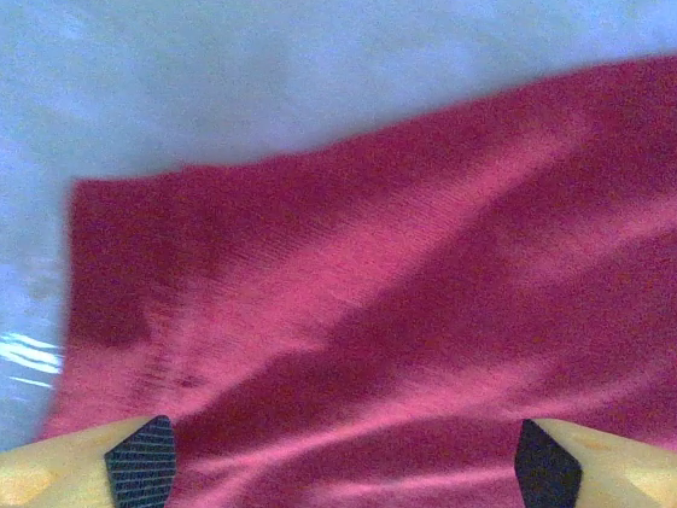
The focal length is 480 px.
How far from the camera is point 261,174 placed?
104mm

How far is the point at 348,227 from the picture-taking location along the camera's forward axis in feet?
0.351

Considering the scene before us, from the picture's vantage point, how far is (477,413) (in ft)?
0.455

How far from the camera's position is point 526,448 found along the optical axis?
96 millimetres

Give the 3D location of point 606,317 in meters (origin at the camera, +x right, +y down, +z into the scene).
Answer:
(0.080, 0.019, 0.141)

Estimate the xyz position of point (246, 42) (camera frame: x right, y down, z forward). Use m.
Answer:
(-0.019, -0.043, 0.098)

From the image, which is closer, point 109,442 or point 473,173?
point 109,442

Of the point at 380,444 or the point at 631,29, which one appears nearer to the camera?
the point at 631,29

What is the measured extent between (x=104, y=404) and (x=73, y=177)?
0.053 meters

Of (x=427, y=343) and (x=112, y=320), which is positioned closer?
(x=112, y=320)

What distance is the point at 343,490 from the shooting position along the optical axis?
5.58 inches

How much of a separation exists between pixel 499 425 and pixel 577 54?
105 mm

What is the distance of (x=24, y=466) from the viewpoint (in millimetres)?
69

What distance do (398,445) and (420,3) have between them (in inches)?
4.60

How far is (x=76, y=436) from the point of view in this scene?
8.0 centimetres

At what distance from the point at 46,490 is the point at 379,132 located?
0.296 feet

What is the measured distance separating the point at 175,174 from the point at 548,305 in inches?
4.12

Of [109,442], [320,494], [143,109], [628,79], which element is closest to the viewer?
[109,442]

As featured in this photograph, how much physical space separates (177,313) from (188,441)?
3.8 cm

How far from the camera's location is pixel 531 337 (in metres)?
0.134

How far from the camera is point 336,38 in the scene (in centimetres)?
10.2

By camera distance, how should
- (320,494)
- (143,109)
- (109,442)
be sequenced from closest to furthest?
1. (109,442)
2. (143,109)
3. (320,494)

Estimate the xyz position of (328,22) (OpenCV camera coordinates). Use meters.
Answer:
(-0.002, -0.049, 0.100)
